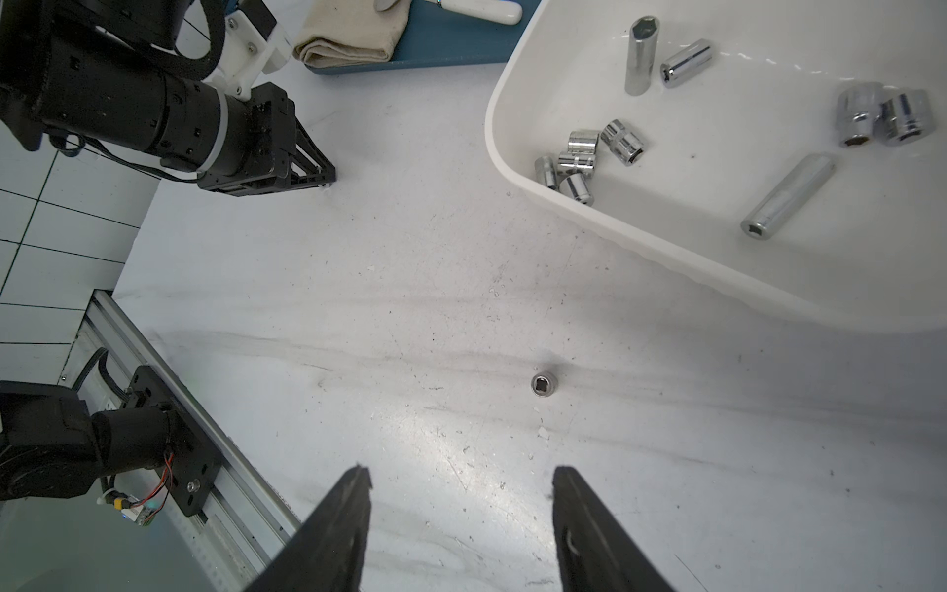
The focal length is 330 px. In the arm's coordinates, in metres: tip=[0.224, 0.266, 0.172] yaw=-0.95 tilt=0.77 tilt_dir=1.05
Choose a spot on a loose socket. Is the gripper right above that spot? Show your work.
Loose socket: pixel (545, 386)
Going straight down, the gripper lands at: (546, 421)
Offset right in the picture: about 0.003 m
Offset up in the picture: about 0.023 m
Picture right, in the arm's axes = (cos(yaw), sin(yaw)) = (cos(-0.95), sin(-0.95)) = (0.582, -0.813)
Picture up, in the arm's axes = (-sin(yaw), cos(yaw)) = (0.813, 0.582)
Move = offset right * picture right + offset up * picture up = 0.003 * (0.582, -0.813) + 0.023 * (0.813, 0.582) = (0.020, 0.011) m
Target = tip + move = (0.224, 0.266) + (0.020, 0.011) = (0.244, 0.277) m
Distance to move = sqrt(0.020^2 + 0.011^2) = 0.023 m
Lined up (within 0.02 m)? 0.023 >= 0.02, so no
